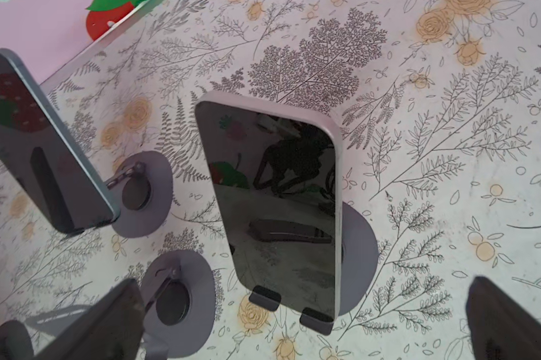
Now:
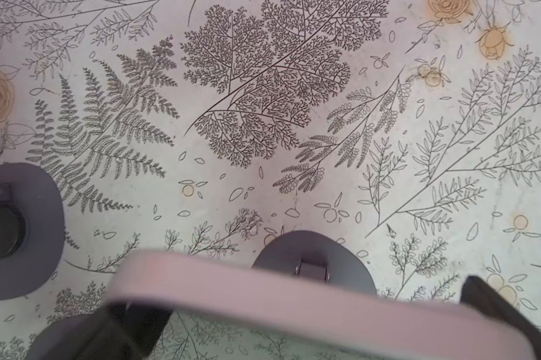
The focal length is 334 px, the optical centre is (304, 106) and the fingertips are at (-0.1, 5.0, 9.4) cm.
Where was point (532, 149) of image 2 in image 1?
[504, 132]
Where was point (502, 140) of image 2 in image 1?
[478, 126]
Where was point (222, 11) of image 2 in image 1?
[274, 48]
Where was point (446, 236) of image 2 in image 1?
[433, 200]
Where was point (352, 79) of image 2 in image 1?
[360, 87]
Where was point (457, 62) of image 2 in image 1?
[439, 69]
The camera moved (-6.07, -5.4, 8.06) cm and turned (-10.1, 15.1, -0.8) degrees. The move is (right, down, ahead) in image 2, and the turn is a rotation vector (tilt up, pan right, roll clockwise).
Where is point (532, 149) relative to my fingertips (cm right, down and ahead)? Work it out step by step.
In image 1: (504, 132)
Lens distortion: small
Corrected for the turn = (504, 132) rotated by (10.1, -15.1, 0.8) degrees = (399, 75)
Shift in x = 399 - 532 = -133 px
Pixels from centre = 399 - 304 = 95 px
Depth = (focal length * move right - pixels from centre * move ahead) / shift = (334 * (-6.07) - 95 * 8.06) / (-133) = (-2027.38 - 765.7) / (-133) = -2793.08 / (-133) = 21.0 cm
Right of the camera = (x - centre x) * depth / focal length = (532 - 304) * 21.0 / 334 = 14.3 cm
Down from the camera = (y - centre y) * depth / focal length = (149 - 106) * 21.0 / 334 = 2.7 cm
From the fingertips = (right, down, depth) - fingertips = (14.3, 2.7, 21.0) - (-0.1, 5.0, 9.4) = (14.4, -2.3, 11.6) cm
Between the fingers? no
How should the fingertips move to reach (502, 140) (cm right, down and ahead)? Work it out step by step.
In image 1: (478, 126)
Lens distortion: small
Corrected for the turn = (478, 126) rotated by (10.1, -15.1, 0.8) degrees = (378, 69)
Shift in x = 378 - 502 = -124 px
Pixels from centre = 378 - 304 = 74 px
Depth = (focal length * move right - pixels from centre * move ahead) / shift = (334 * (-6.07) - 74 * 8.06) / (-124) = (-2027.38 - 596.44) / (-124) = -2623.82 / (-124) = 21.2 cm
Right of the camera ≈ 12.6 cm
Down from the camera ≈ 2.0 cm
From the fingertips = (right, down, depth) - fingertips = (12.6, 2.0, 21.2) - (-0.1, 5.0, 9.4) = (12.7, -3.0, 11.8) cm
Between the fingers? no
